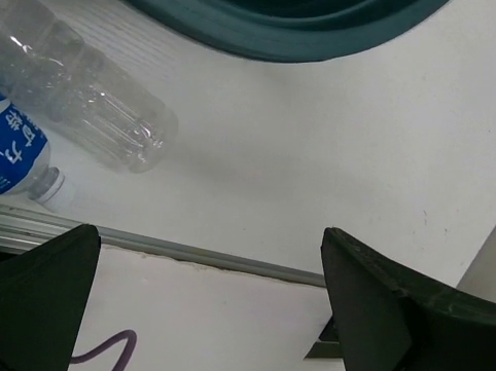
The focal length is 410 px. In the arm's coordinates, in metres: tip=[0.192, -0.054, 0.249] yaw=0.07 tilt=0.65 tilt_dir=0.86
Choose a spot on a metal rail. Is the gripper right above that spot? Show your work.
Metal rail: pixel (200, 253)
Where the gripper would land: (94, 113)
Error right in the picture ~ 0.105 m
Error up in the picture ~ -0.188 m
Picture right, in the arm's axes = (cos(yaw), sin(yaw)) = (cos(0.07), sin(0.07)) = (0.998, 0.070)
Picture up, in the arm's axes = (-sin(yaw), cos(yaw)) = (-0.070, 0.998)
Move = error right * picture right + error up * picture up = 0.105 * (0.998, 0.070) + (-0.188) * (-0.070, 0.998) = (0.118, -0.180) m
New position = tip + move = (0.192, -0.054) + (0.118, -0.180) = (0.310, -0.234) m
Length of the move = sqrt(0.118**2 + (-0.180)**2) = 0.215 m
Lined up (within 0.02 m)? 0.215 >= 0.02, so no
